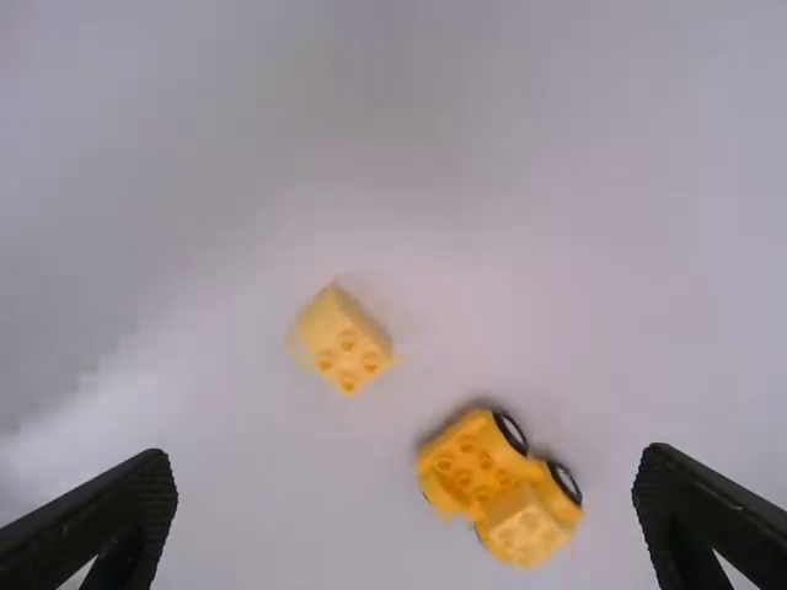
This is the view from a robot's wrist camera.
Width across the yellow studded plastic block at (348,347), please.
5 centimetres
